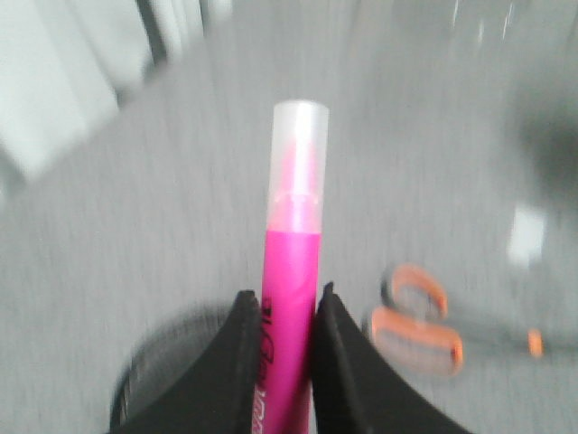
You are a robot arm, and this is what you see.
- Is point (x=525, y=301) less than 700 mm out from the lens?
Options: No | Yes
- Yes
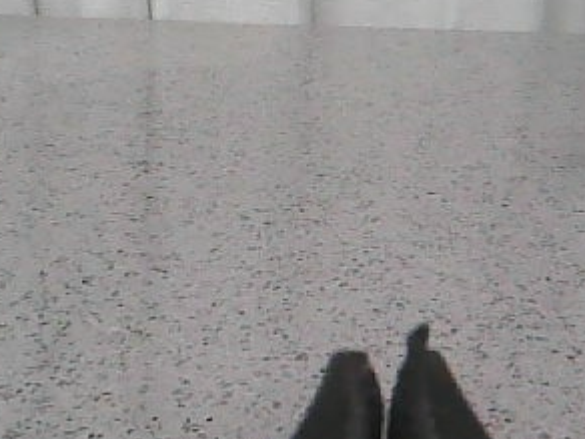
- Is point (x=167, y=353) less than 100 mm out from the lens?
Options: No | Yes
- No
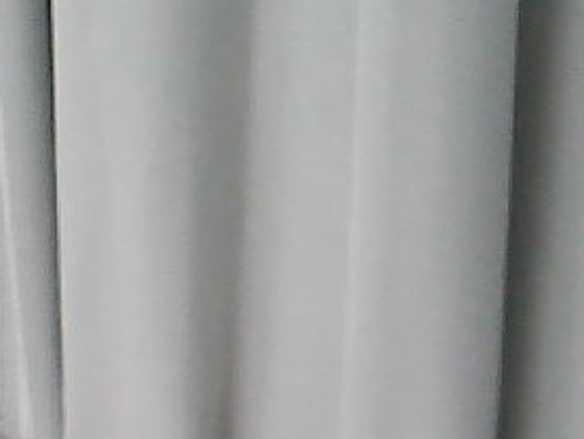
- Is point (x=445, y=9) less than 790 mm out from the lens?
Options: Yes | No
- Yes
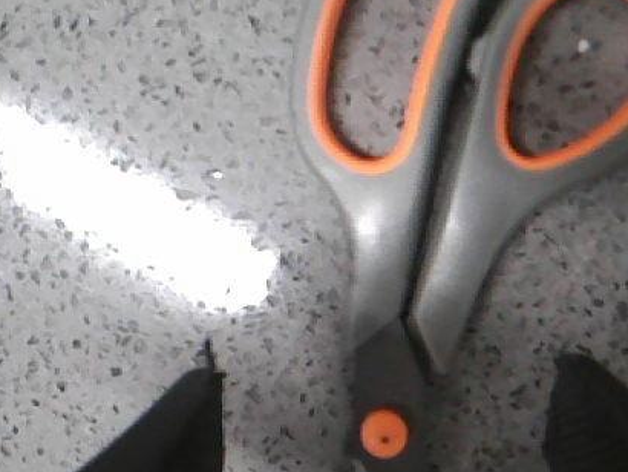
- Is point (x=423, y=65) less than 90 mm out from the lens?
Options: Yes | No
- No
